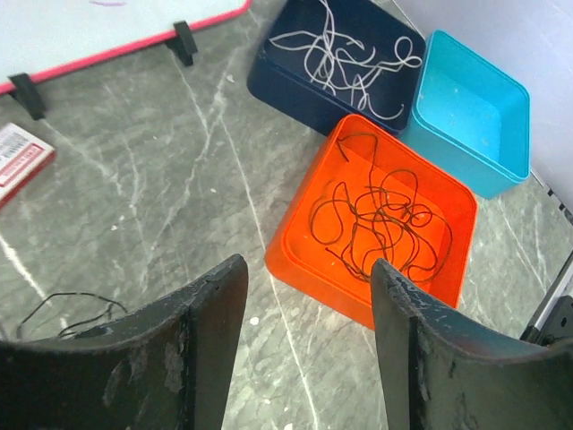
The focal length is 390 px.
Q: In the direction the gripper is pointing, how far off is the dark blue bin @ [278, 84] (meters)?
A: 0.288 meters.
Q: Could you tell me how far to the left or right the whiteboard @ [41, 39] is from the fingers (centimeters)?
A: 23.0 centimeters to the left.
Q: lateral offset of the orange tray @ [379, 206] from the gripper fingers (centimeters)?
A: 6.8 centimeters to the right.
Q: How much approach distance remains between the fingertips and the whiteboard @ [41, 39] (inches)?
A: 9.1 inches.
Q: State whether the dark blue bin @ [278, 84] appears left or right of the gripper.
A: Left.
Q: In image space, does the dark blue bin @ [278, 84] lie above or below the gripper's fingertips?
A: Above.
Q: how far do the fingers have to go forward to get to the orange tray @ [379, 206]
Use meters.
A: 0.213 meters.
